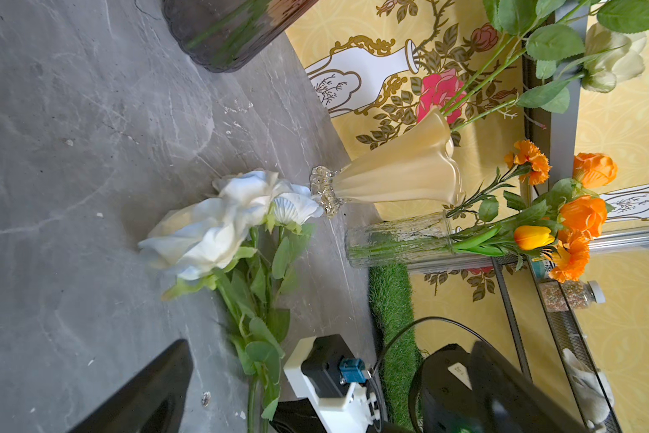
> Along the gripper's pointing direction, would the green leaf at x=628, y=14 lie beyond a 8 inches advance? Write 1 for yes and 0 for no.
1
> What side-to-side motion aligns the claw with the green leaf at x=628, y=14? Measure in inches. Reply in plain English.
The lateral move that lines the hand up with the green leaf at x=628, y=14 is 11.6 inches to the right.
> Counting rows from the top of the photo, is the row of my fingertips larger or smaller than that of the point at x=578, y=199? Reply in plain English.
The row number is larger for the fingertips.
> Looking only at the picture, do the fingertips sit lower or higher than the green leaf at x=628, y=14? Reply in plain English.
The fingertips are lower in the picture.
